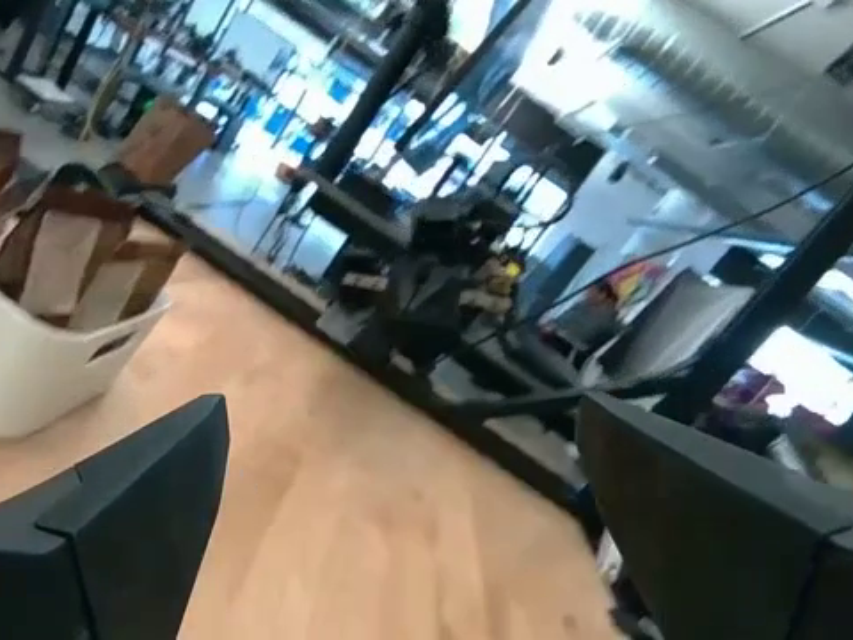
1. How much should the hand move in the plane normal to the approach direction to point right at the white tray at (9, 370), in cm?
The gripper should go 18 cm left and 7 cm down.
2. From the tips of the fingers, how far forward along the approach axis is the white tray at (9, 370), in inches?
That'd be 7 in.
